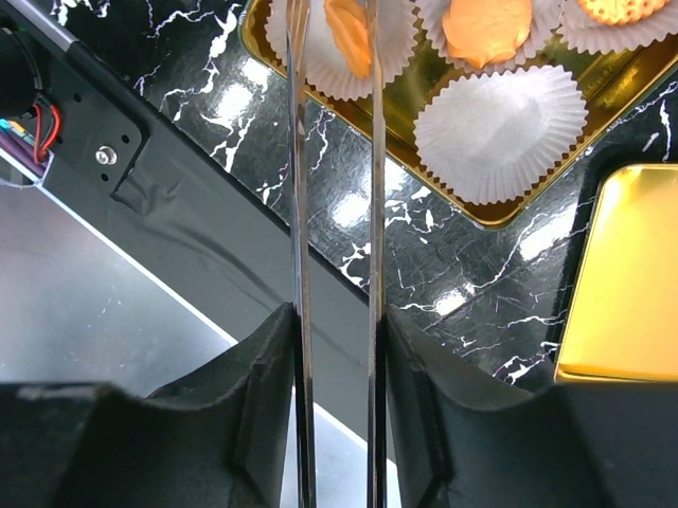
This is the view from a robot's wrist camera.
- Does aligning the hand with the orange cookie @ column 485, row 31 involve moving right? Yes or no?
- yes
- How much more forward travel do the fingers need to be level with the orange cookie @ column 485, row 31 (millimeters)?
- 130 mm
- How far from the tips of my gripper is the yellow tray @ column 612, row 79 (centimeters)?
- 17.5 cm
